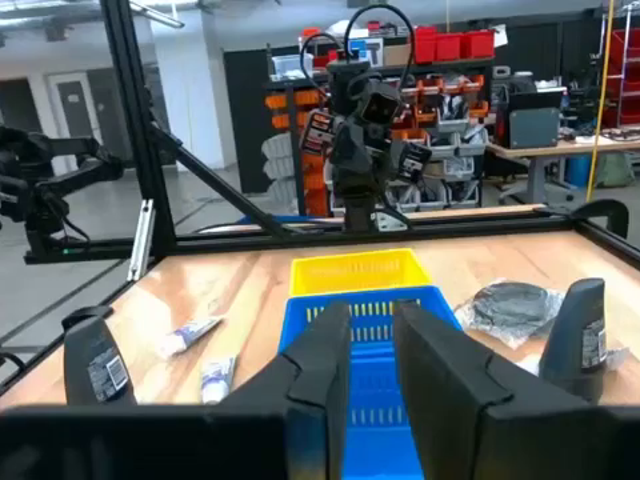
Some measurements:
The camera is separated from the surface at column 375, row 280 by 54.2 cm.
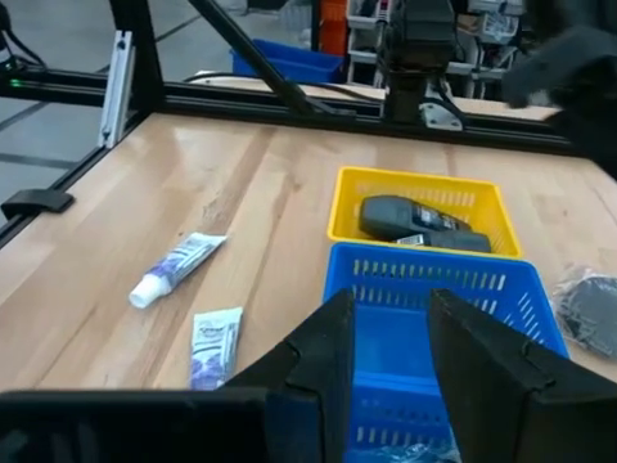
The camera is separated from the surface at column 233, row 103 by 59.7 cm.
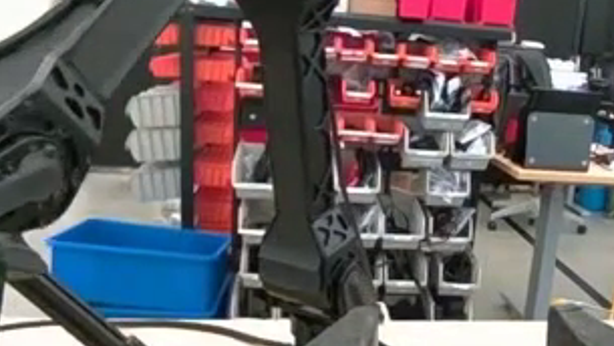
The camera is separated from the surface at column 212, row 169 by 253.0 cm.
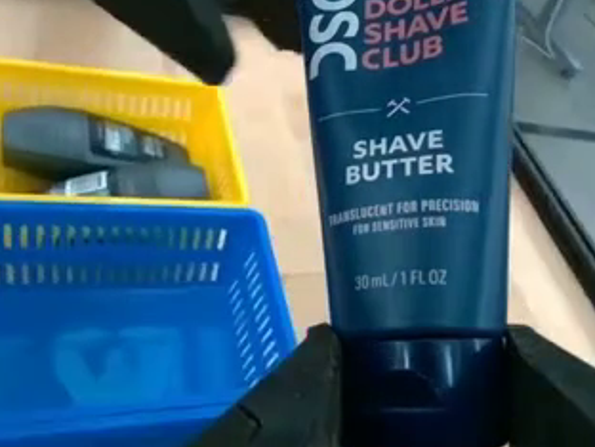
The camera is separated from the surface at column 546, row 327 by 42.8 cm.
